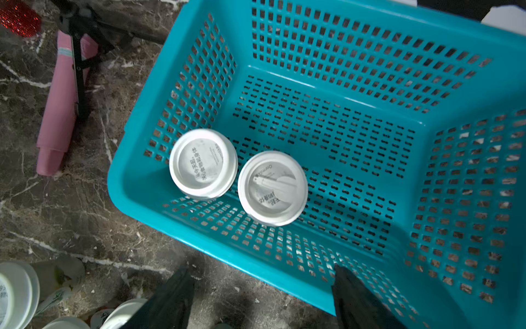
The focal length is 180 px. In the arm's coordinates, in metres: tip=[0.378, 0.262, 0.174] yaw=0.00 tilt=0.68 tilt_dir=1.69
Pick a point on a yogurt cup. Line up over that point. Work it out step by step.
Yogurt cup: pixel (272, 189)
Where the gripper would land: (269, 246)
Gap right in the image ≈ 0.004 m
Gap up in the image ≈ 0.050 m
Image right, in the arm's axes = (cos(yaw), sin(yaw)) = (cos(0.00), sin(0.00)) = (1.000, 0.000)
Image up, in the arm's axes = (-sin(yaw), cos(yaw)) = (0.000, 1.000)
Move = gap right · image right + gap up · image up = 0.004 · (1.000, 0.000) + 0.050 · (0.000, 1.000) = (0.004, 0.050) m
Goal = tip + move = (0.378, 0.262) + (0.004, 0.050) = (0.382, 0.312) m
Distance to move = √(0.004² + 0.050²) = 0.050 m
Lined up already (within 0.02 m)? 0.050 ≥ 0.02, so no
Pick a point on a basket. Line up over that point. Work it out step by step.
Basket: pixel (382, 89)
Where the gripper would land: (269, 246)
Gap right in the image ≈ 0.146 m
Gap up in the image ≈ 0.175 m
Image right, in the arm's axes = (cos(yaw), sin(yaw)) = (cos(0.00), sin(0.00)) = (1.000, 0.000)
Image up, in the arm's axes = (-sin(yaw), cos(yaw)) = (0.000, 1.000)
Move = gap right · image right + gap up · image up = 0.146 · (1.000, 0.000) + 0.175 · (0.000, 1.000) = (0.146, 0.175) m
Goal = tip + move = (0.378, 0.262) + (0.146, 0.175) = (0.524, 0.437) m
Distance to move = √(0.146² + 0.175²) = 0.228 m
Lined up already (within 0.02 m)? 0.228 ≥ 0.02, so no
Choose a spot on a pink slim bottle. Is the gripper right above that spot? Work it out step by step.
Pink slim bottle: pixel (59, 118)
Where the gripper would land: (269, 246)
Gap right in the image ≈ -0.311 m
Gap up in the image ≈ 0.151 m
Image right, in the arm's axes = (cos(yaw), sin(yaw)) = (cos(0.00), sin(0.00)) = (1.000, 0.000)
Image up, in the arm's axes = (-sin(yaw), cos(yaw)) = (0.000, 1.000)
Move = gap right · image right + gap up · image up = -0.311 · (1.000, 0.000) + 0.151 · (0.000, 1.000) = (-0.311, 0.151) m
Goal = tip + move = (0.378, 0.262) + (-0.311, 0.151) = (0.067, 0.413) m
Distance to move = √((-0.311)² + 0.151²) = 0.346 m
Lined up (within 0.02 m)? 0.346 ≥ 0.02, so no
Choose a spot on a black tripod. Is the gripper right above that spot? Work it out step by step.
Black tripod: pixel (79, 19)
Where the gripper would land: (269, 246)
Gap right in the image ≈ -0.245 m
Gap up in the image ≈ 0.254 m
Image right, in the arm's axes = (cos(yaw), sin(yaw)) = (cos(0.00), sin(0.00)) = (1.000, 0.000)
Image up, in the arm's axes = (-sin(yaw), cos(yaw)) = (0.000, 1.000)
Move = gap right · image right + gap up · image up = -0.245 · (1.000, 0.000) + 0.254 · (0.000, 1.000) = (-0.245, 0.254) m
Goal = tip + move = (0.378, 0.262) + (-0.245, 0.254) = (0.133, 0.516) m
Distance to move = √((-0.245)² + 0.254²) = 0.353 m
Lined up (within 0.02 m)? 0.353 ≥ 0.02, so no
